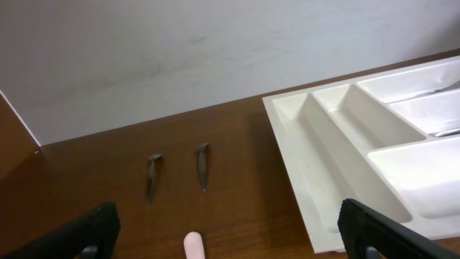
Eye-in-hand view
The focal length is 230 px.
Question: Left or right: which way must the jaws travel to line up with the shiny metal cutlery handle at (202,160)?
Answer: left

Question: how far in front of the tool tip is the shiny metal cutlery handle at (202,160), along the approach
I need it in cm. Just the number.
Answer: 28.3

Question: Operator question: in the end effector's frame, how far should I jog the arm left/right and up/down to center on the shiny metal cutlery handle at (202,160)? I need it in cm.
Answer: left by 5.2; down by 16.3

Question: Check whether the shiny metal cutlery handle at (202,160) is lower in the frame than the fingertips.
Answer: no

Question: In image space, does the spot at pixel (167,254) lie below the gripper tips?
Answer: yes

